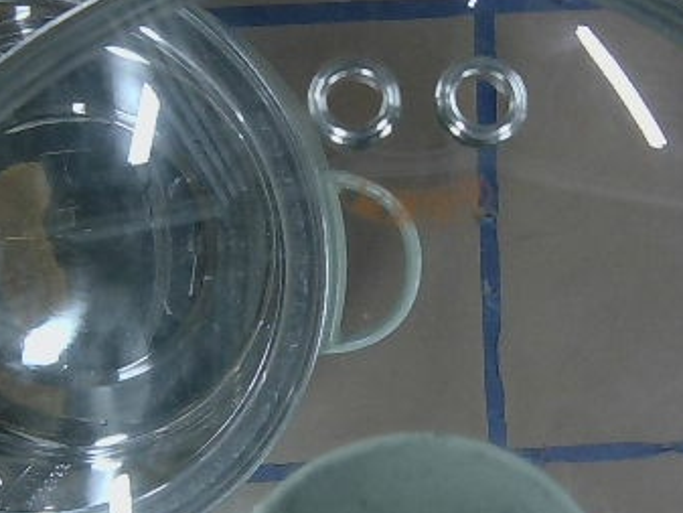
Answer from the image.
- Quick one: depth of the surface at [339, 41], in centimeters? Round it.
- Its depth is about 47 centimeters.
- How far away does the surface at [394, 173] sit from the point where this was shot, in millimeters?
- The camera is 483 millimeters from the surface at [394, 173].
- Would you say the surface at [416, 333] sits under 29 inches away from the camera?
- Yes
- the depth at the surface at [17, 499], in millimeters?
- 356 millimeters or so.
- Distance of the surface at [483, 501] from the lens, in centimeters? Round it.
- The surface at [483, 501] sits about 15 centimeters away.
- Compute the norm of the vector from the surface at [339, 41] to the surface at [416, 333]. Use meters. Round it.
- Just about 0.16 meters.
